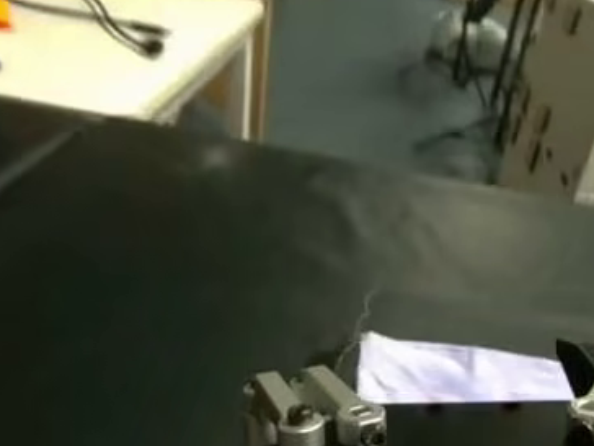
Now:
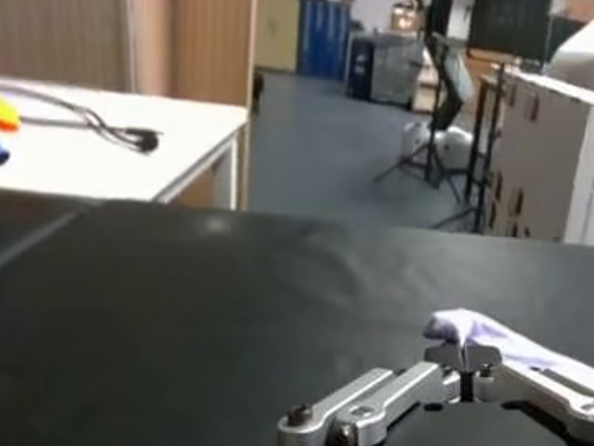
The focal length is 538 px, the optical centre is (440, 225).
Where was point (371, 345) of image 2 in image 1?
[360, 316]
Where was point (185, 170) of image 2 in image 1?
[191, 79]
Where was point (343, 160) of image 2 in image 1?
[369, 49]
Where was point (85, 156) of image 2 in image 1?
[87, 56]
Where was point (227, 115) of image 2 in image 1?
[242, 9]
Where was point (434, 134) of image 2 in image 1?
[467, 29]
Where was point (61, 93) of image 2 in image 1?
out of view
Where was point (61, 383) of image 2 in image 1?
[45, 342]
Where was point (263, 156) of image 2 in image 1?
[287, 36]
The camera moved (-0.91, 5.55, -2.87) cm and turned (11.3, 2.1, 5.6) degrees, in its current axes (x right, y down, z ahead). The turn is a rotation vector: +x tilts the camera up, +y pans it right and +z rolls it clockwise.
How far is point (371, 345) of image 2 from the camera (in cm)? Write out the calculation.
Same point in image 1: (360, 316)
Lens distortion: small
With the camera's turn undone = (360, 316) rotated by (-11.3, -2.1, -5.6) degrees = (350, 440)
Parallax in y = 440 - 345 = 95 px
Pixels from centre = 440 - 225 = 215 px
Depth = (focal length * move down - pixels from centre * move ahead) / parallax = (538 * 5.55 - 215 * (-2.87)) / 95 = (2985.9 - (-617.05)) / 95 = 3602.95 / 95 = 37.9 cm
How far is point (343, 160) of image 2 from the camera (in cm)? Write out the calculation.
Same point in image 1: (369, 49)
Lens distortion: small
With the camera's turn undone = (369, 49) rotated by (-11.3, -2.1, -5.6) degrees = (341, 168)
Parallax in y = 168 - 160 = 8 px, too small to triangulate
Depth by eye: about 377.1 cm
